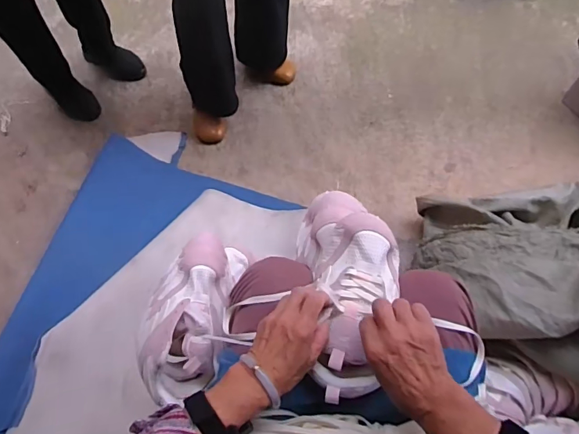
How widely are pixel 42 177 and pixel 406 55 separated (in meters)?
1.202

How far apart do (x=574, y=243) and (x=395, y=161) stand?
0.513 meters

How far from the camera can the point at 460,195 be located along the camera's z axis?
3.850 feet

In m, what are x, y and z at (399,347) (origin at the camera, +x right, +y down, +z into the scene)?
(0.110, 0.131, 0.450)

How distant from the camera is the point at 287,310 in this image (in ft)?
1.669

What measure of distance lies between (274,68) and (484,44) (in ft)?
2.232

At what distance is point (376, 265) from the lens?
558mm

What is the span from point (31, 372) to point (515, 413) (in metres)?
0.984

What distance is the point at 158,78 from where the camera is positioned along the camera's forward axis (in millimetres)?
1501

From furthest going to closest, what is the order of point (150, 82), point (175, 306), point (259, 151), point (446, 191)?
point (150, 82) > point (259, 151) > point (446, 191) > point (175, 306)

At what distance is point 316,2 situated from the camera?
165.7 cm

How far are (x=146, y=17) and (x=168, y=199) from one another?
2.886ft

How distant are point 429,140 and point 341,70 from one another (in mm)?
394

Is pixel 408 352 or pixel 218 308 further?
pixel 218 308

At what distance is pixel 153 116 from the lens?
139.3 cm

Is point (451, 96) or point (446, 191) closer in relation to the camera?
point (446, 191)

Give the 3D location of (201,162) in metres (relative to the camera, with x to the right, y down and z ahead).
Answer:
(-0.259, -0.160, 1.303)

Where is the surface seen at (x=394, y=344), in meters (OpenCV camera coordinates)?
(0.105, 0.129, 0.451)

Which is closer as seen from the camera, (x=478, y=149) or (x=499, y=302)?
(x=499, y=302)

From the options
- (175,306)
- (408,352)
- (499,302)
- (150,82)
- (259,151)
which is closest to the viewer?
(408,352)

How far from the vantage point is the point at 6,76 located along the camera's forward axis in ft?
5.193

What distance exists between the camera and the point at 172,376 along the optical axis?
638 mm

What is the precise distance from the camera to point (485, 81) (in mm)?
1376
